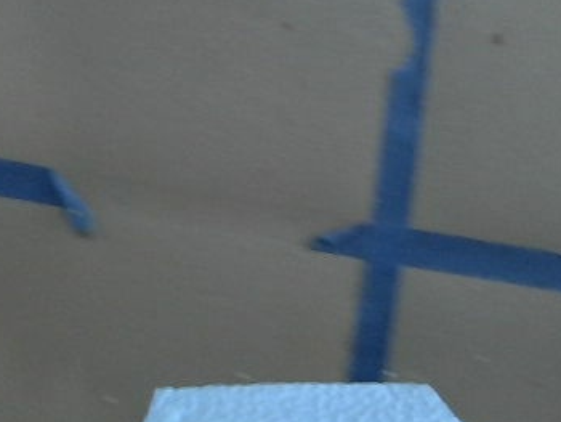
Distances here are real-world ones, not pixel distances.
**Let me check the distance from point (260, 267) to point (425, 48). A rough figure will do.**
72 mm

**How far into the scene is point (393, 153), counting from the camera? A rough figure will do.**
195 mm

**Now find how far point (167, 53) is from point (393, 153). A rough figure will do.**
65 mm

